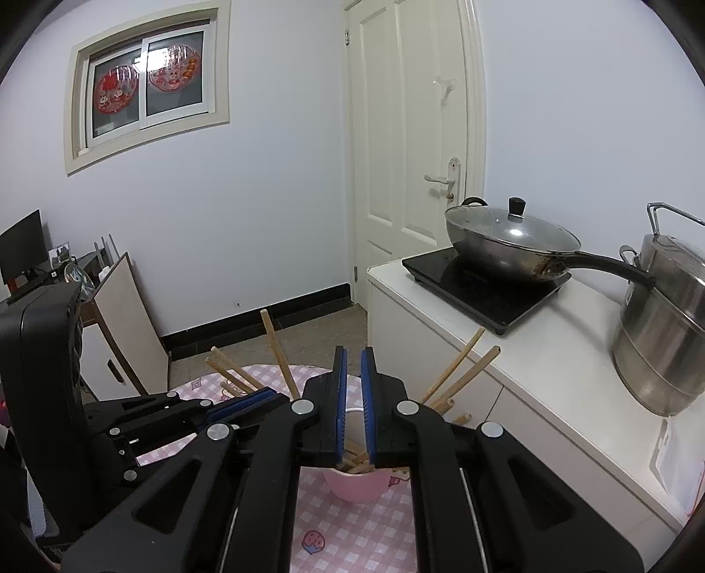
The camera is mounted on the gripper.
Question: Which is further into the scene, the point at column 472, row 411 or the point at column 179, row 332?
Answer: the point at column 179, row 332

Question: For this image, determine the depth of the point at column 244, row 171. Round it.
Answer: approx. 1.3 m

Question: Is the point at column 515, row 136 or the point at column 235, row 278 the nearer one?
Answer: the point at column 515, row 136

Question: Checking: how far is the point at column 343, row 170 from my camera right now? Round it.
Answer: approx. 1.6 m

